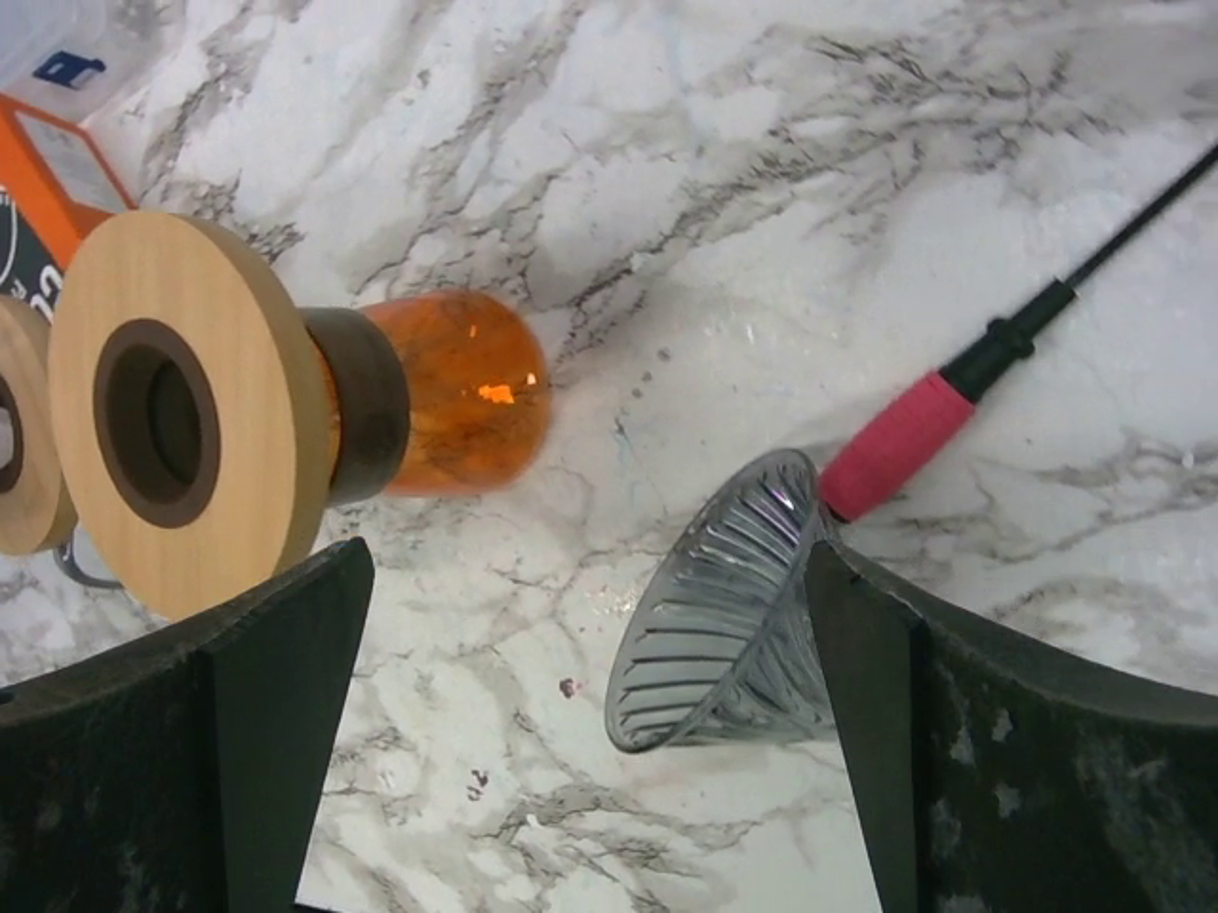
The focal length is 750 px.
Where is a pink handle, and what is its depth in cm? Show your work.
Location: (903, 438)
Opposite edges: (832, 508), (951, 388)
Span in pixels = √((951 - 832)² + (508 - 388)²) = 169 px
Real span ≈ 5.2 cm
Distance = focal length · real span / span in pixels = 750 · 5.2 / 169 = 23.1 cm
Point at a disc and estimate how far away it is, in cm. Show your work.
Location: (35, 505)
Opposite edges: (38, 314), (38, 550)
Span in pixels = 550 - 314 = 236 px
Real span ≈ 10.4 cm
Distance = focal length · real span / span in pixels = 750 · 10.4 / 236 = 33.1 cm
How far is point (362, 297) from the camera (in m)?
0.359
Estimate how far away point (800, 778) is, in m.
0.288
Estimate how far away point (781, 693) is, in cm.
21.3
